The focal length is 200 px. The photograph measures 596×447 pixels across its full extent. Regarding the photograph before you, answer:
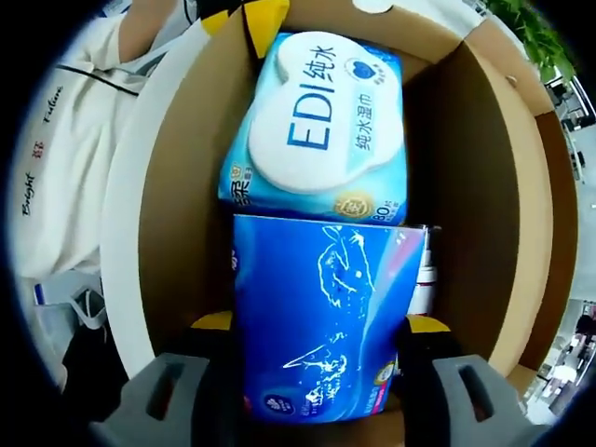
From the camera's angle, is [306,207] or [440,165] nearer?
[306,207]

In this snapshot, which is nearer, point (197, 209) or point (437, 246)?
point (197, 209)

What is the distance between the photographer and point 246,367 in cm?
7.6

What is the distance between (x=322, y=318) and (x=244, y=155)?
0.269 feet

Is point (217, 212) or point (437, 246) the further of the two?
point (437, 246)

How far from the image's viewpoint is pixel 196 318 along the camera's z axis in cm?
8.1

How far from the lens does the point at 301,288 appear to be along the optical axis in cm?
8.0

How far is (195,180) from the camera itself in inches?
2.90

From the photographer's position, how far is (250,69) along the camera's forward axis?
3.65 inches

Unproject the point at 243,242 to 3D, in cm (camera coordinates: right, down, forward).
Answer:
(-3.0, 0.7, 8.1)

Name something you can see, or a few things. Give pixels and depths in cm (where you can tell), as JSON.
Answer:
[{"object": "glossy blue pack", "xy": [321, 321], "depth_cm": 8.0}, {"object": "open cardboard box", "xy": [484, 187]}]

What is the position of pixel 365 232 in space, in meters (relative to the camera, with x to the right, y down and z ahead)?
(0.023, 0.002, 0.085)

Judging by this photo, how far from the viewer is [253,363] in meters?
0.08

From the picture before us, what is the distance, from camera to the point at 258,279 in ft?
0.26

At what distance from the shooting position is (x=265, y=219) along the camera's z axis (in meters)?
0.08

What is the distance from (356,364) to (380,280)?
4.7 centimetres

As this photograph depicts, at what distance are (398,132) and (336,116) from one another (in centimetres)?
3.2

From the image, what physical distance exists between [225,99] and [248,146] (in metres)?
0.04
